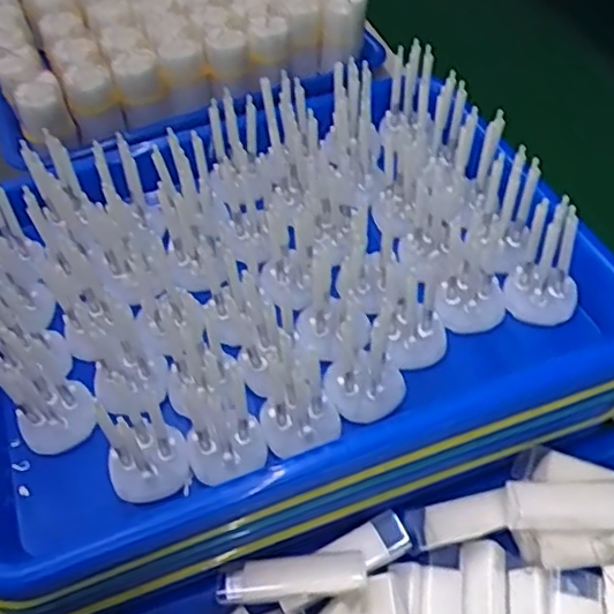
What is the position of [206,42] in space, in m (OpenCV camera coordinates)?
(-0.080, -0.209, 0.553)

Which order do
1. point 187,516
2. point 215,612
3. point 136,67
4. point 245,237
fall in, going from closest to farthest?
point 187,516 → point 215,612 → point 245,237 → point 136,67

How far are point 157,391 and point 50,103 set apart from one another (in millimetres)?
279

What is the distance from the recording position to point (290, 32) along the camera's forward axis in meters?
0.581

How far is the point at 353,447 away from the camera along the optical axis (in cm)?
30.3

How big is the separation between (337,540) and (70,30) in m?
0.441

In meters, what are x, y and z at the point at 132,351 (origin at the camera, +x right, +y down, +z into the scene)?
(-0.085, 0.021, 0.339)

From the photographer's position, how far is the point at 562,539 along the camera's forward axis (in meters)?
0.341

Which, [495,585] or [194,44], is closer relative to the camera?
[495,585]

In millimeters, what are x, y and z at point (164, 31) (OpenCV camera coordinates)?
(-115, -222, 563)

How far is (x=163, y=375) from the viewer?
0.341 m

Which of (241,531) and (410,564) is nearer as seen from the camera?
(241,531)

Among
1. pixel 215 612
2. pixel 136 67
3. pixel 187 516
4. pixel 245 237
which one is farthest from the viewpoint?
pixel 136 67

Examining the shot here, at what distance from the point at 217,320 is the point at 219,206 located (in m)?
0.090

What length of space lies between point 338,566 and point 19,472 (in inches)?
6.06

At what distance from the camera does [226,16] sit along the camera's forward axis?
56.2 cm

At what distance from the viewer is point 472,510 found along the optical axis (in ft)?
1.115

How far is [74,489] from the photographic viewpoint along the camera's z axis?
12.76 inches

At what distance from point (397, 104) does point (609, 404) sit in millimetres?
223

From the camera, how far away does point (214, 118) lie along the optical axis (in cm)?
41.6

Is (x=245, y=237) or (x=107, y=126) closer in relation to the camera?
(x=245, y=237)

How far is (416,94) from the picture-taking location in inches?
17.37

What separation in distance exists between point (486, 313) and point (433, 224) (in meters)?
0.056
